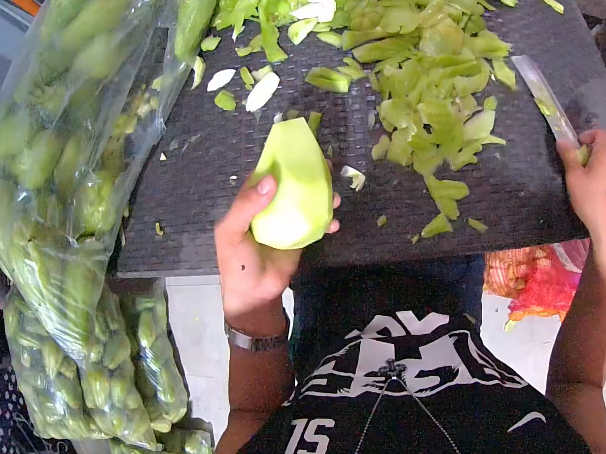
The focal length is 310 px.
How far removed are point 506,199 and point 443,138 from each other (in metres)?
0.11

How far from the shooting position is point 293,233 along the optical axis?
248 millimetres

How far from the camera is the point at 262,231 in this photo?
0.25 m

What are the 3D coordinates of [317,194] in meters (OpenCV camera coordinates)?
(0.012, -0.026, 0.239)

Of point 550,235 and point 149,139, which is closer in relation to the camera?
point 550,235

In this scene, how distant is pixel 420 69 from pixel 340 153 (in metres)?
0.15

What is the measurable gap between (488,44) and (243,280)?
0.43 m

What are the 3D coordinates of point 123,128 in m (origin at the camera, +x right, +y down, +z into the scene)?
(-0.294, -0.155, 0.410)

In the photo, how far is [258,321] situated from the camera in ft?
0.95

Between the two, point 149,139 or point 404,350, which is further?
point 149,139

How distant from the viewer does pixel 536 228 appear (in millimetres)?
302

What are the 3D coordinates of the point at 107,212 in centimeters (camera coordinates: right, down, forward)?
(-27.6, -2.1, 36.3)

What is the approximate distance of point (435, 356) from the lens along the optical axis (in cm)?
29.2

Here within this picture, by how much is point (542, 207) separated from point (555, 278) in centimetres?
45.2

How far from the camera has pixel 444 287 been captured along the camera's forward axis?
35.9 cm

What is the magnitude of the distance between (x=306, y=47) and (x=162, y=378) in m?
1.19

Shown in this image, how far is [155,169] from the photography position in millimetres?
404

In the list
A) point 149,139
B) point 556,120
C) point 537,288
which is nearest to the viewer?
point 556,120

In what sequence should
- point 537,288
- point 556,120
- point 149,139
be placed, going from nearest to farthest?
1. point 556,120
2. point 149,139
3. point 537,288

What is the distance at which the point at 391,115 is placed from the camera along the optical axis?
33.6 centimetres

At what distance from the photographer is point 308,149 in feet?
0.79

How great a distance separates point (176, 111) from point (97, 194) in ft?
0.54
